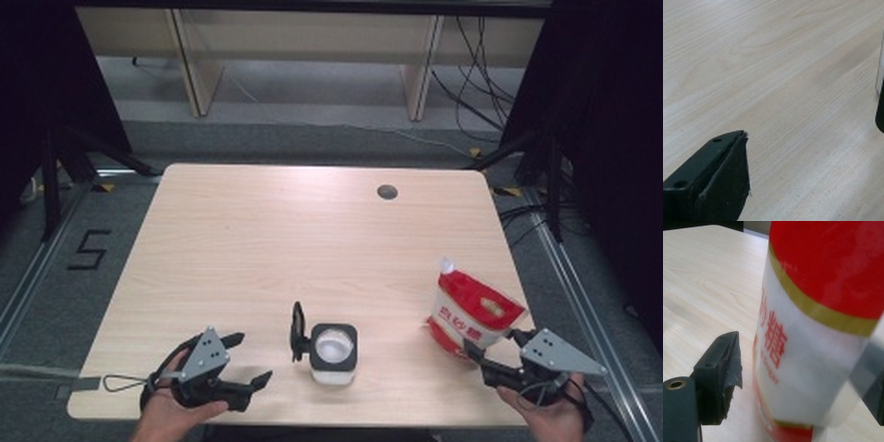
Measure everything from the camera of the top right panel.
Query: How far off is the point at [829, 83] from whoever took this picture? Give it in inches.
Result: Looks like 8.6 inches.
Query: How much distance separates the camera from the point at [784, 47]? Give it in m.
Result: The point at [784, 47] sits about 0.261 metres away.
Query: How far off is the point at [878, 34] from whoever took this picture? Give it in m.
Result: 0.258 metres or so.
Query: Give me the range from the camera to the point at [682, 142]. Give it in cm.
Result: That's 20.1 centimetres.
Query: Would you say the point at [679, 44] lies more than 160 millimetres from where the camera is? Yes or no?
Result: yes
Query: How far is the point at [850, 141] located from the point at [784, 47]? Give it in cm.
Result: I'd say 12.0 centimetres.
